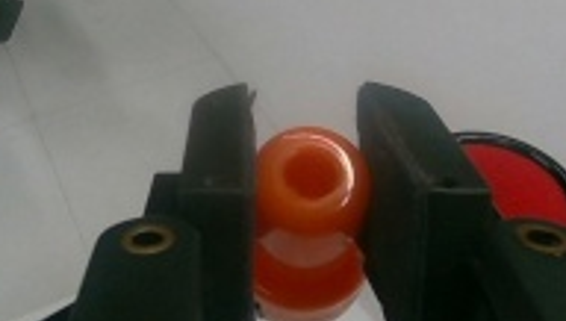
(1) Give me the depth of pixel (x=414, y=210).
Solution: 7.5cm
(2) What is the distance between pixel (x=352, y=269) and pixel (x=119, y=133), measured point to point?
Solution: 20.4cm
(3) How far away from the viewer does pixel (x=458, y=110) sit?
Solution: 28.8cm
(4) From this vantage point, how far off is pixel (x=499, y=7)?
Solution: 34.2cm
(5) Looking at this photo, what's the depth of pixel (x=352, y=269)?
Solution: 9.7cm
(6) Depth of pixel (x=119, y=133) from the viewer?
Solution: 28.1cm
